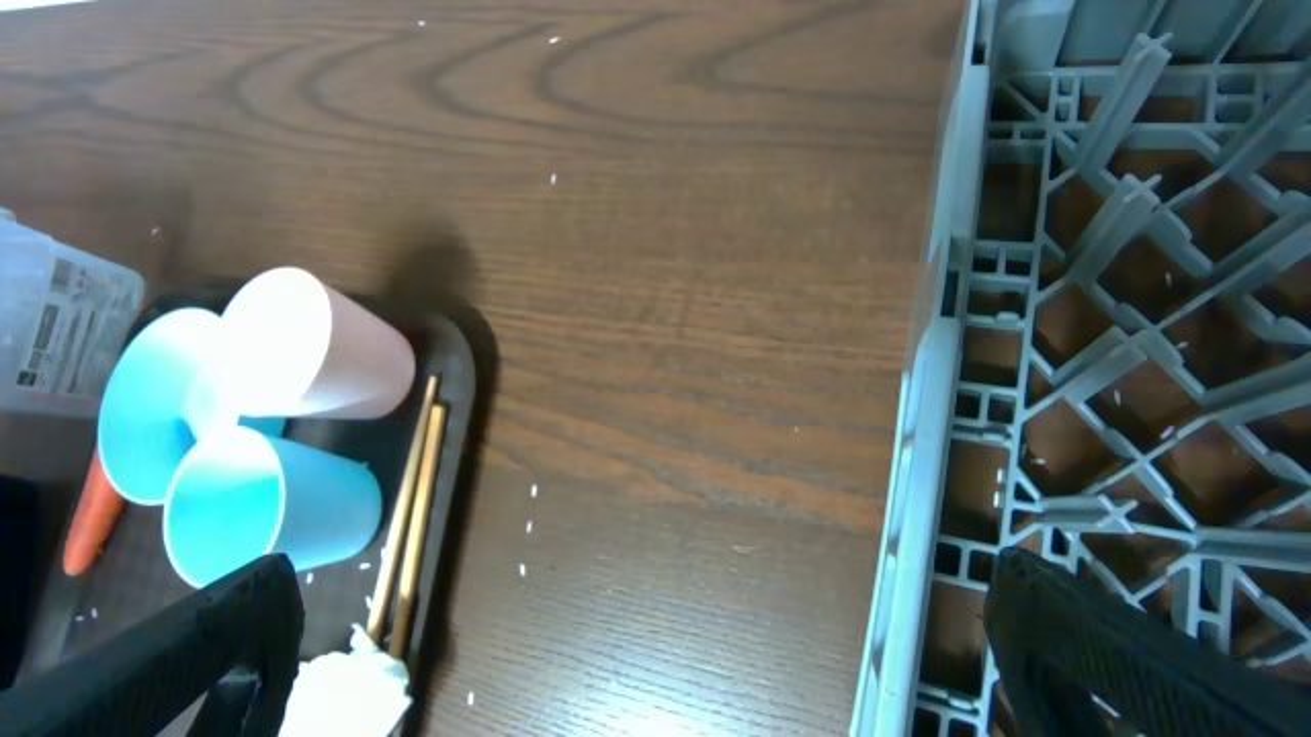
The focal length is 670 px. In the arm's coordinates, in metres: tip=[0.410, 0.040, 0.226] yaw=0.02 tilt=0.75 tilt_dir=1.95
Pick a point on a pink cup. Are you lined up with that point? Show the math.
Pink cup: at (316, 361)
Spot straight below the gripper: (810, 566)
Offset right in the picture ≈ -0.220 m
Offset up in the picture ≈ 0.094 m
Picture right, in the arm's axes = (cos(yaw), sin(yaw)) = (cos(0.02), sin(0.02)) = (1.000, 0.020)
Picture up, in the arm's axes = (-sin(yaw), cos(yaw)) = (-0.020, 1.000)
Move = offset right × picture right + offset up × picture up = -0.220 × (1.000, 0.020) + 0.094 × (-0.020, 1.000) = (-0.222, 0.090) m
Target = tip + move = (0.410, 0.040) + (-0.222, 0.090) = (0.188, 0.130) m
Length of the move = √((-0.222)² + 0.090²) = 0.240 m
Lined up (within 0.02 m)? 0.240 ≥ 0.02, so no
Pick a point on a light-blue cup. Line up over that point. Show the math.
Light-blue cup: at (283, 512)
Spot straight below the gripper: (810, 566)
Offset right in the picture ≈ -0.230 m
Offset up in the picture ≈ 0.023 m
Picture right, in the arm's axes = (cos(yaw), sin(yaw)) = (cos(0.02), sin(0.02)) = (1.000, 0.020)
Picture up, in the arm's axes = (-sin(yaw), cos(yaw)) = (-0.020, 1.000)
Move = offset right × picture right + offset up × picture up = -0.230 × (1.000, 0.020) + 0.023 × (-0.020, 1.000) = (-0.230, 0.018) m
Target = tip + move = (0.410, 0.040) + (-0.230, 0.018) = (0.180, 0.058) m
Length of the move = √((-0.230)² + 0.018²) = 0.231 m
Lined up before the move (within 0.02 m)? 0.231 ≥ 0.02, so no
